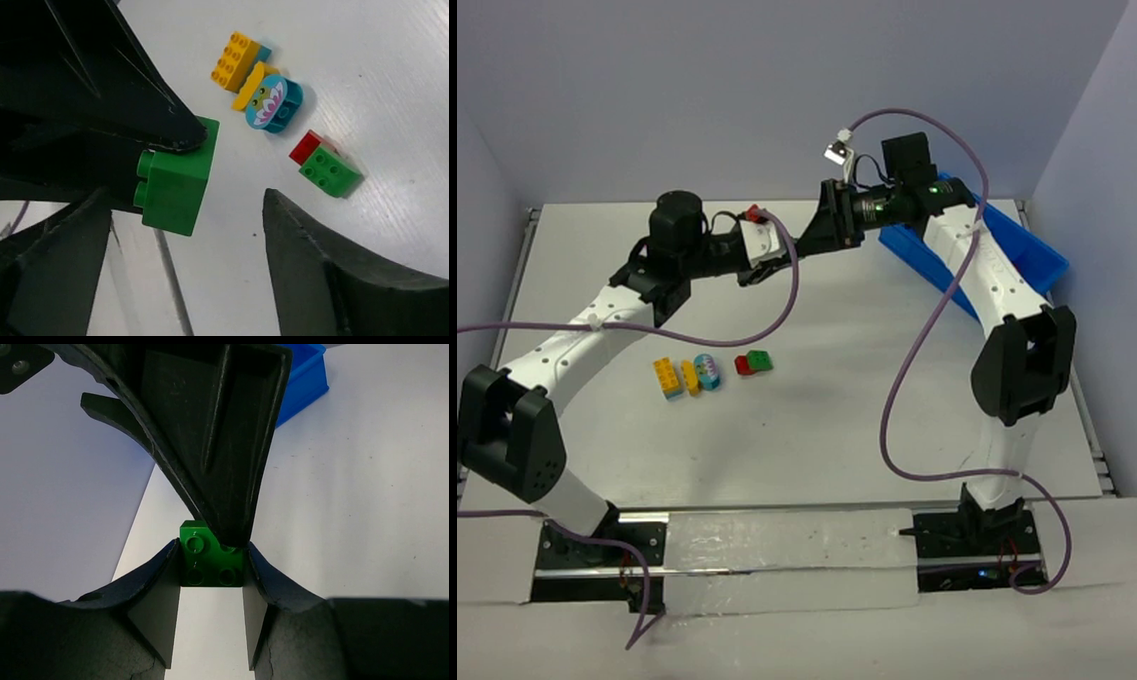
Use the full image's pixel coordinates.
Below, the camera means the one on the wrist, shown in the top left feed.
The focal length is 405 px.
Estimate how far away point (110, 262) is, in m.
0.657
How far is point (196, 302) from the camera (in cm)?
50.7
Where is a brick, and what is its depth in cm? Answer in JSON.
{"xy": [177, 174], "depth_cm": 12.9}
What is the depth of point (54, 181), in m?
0.157
